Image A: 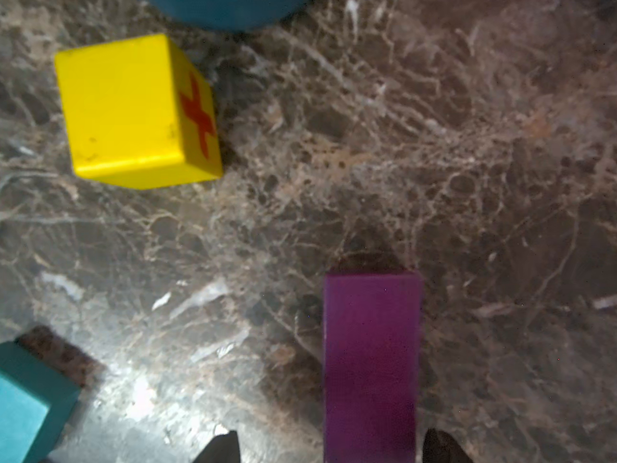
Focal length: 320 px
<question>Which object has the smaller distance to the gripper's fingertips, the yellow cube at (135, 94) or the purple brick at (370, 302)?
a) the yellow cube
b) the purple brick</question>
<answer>b</answer>
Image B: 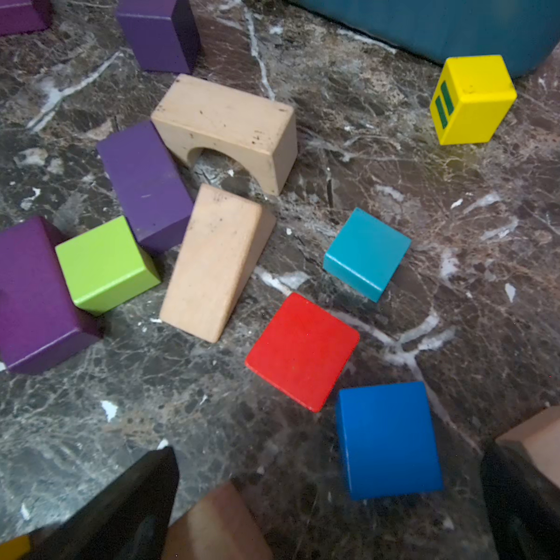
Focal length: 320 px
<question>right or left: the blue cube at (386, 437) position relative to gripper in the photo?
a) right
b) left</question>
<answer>a</answer>
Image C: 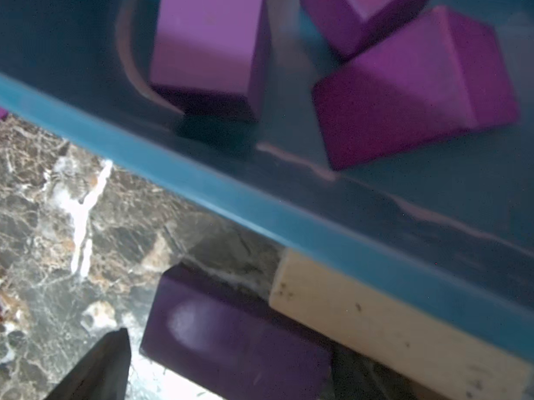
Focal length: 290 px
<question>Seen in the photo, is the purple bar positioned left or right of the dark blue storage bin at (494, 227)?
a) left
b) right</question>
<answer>a</answer>
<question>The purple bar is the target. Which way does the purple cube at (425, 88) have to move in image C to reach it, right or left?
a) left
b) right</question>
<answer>a</answer>
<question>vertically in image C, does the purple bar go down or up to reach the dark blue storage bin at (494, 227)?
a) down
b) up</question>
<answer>a</answer>
